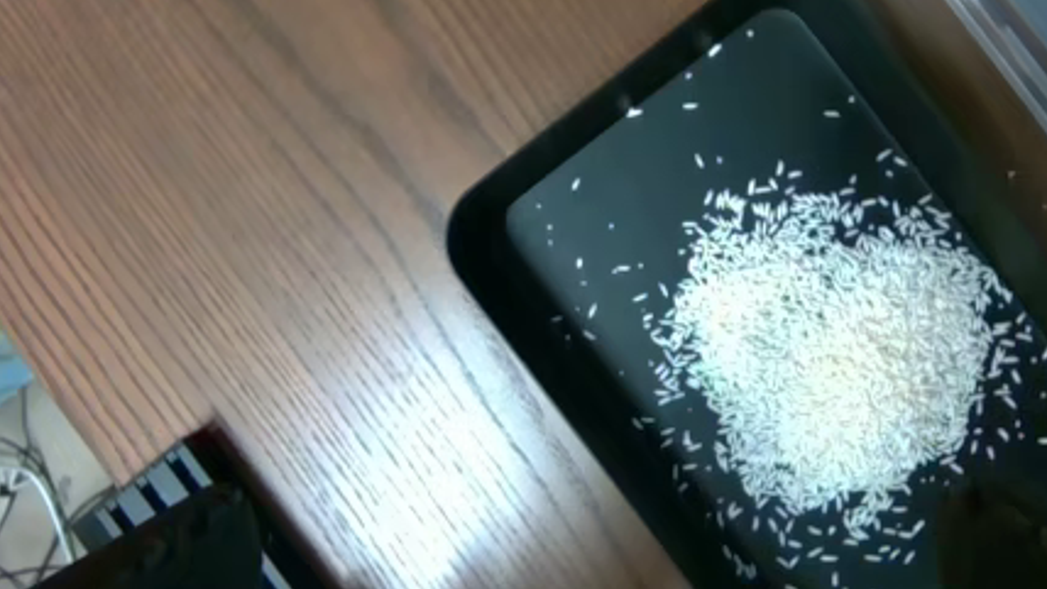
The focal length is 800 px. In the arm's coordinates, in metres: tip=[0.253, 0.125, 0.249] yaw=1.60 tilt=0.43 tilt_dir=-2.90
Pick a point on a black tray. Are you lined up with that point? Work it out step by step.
Black tray: pixel (771, 84)
Going straight down, the gripper lands at: (644, 295)
Gap right in the picture ≈ 0.054 m
Gap up in the picture ≈ 0.092 m
Picture right, in the arm's axes = (cos(yaw), sin(yaw)) = (cos(1.60), sin(1.60)) = (-0.029, 1.000)
Picture up, in the arm's axes = (-sin(yaw), cos(yaw)) = (-1.000, -0.029)
Move = gap right · picture right + gap up · picture up = 0.054 · (-0.029, 1.000) + 0.092 · (-1.000, -0.029) = (-0.094, 0.051) m
Goal = tip + move = (0.253, 0.125) + (-0.094, 0.051) = (0.159, 0.176) m
Distance to move = √((-0.094)² + 0.051²) = 0.107 m
Lined up (within 0.02 m)? 0.107 ≥ 0.02, so no
